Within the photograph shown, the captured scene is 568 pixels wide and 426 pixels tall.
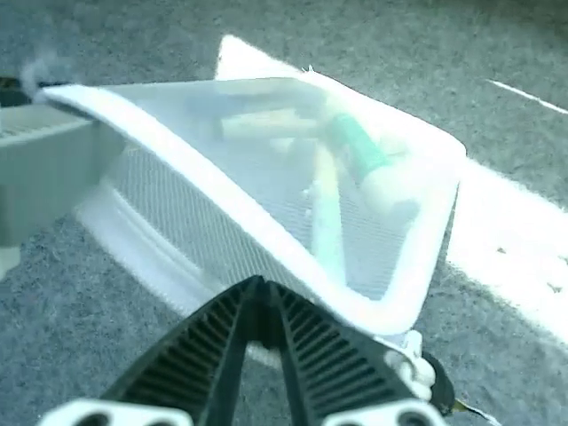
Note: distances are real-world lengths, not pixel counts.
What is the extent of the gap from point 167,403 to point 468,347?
179mm

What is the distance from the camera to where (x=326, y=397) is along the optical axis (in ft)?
0.26

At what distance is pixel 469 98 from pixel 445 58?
0.124 ft

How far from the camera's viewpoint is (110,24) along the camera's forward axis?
35.1 centimetres

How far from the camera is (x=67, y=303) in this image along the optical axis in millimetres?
255

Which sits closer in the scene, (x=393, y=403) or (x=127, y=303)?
(x=393, y=403)

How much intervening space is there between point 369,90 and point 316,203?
105 millimetres

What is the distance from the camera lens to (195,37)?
32.8 centimetres

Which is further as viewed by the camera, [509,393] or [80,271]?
[80,271]

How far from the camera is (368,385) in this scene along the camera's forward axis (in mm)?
82

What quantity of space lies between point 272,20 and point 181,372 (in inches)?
11.88

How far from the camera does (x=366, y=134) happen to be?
0.25m

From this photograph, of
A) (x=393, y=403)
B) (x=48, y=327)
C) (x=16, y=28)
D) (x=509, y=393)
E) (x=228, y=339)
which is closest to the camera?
(x=393, y=403)

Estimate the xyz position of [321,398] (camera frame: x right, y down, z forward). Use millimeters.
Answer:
(5, 37, 80)

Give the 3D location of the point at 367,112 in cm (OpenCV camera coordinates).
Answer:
(4.9, -6.9, 27.3)

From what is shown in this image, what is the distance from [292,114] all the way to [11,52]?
0.915ft

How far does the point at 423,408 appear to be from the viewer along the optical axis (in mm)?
75

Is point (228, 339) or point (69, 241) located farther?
point (69, 241)

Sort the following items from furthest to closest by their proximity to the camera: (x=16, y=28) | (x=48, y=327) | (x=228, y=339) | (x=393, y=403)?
(x=16, y=28)
(x=48, y=327)
(x=228, y=339)
(x=393, y=403)

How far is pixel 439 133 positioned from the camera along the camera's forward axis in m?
0.26

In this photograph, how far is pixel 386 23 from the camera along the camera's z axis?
303mm

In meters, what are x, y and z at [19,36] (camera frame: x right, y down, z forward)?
(-0.252, -0.161, 0.364)

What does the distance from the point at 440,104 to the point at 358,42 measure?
0.264 feet
